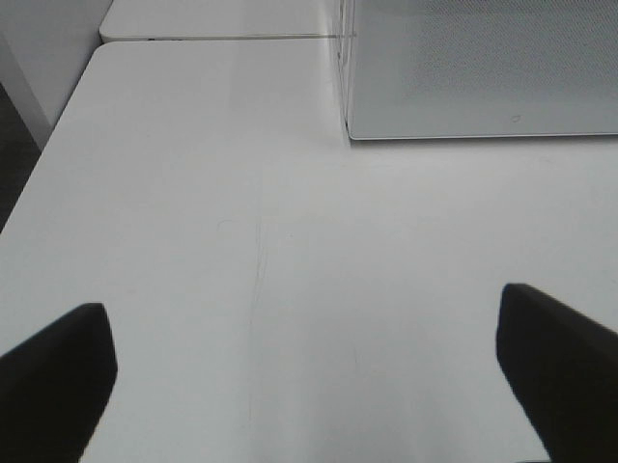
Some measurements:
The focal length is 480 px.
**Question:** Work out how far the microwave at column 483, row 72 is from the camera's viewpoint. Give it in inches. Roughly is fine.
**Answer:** 18

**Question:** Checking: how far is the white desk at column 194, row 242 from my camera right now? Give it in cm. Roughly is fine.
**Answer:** 45

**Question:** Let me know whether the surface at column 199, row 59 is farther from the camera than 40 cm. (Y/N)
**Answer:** Y

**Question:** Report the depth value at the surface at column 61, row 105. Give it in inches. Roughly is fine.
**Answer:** 23

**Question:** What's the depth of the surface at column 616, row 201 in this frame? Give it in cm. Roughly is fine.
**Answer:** 48

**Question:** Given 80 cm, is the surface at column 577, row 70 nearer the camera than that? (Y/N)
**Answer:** Y

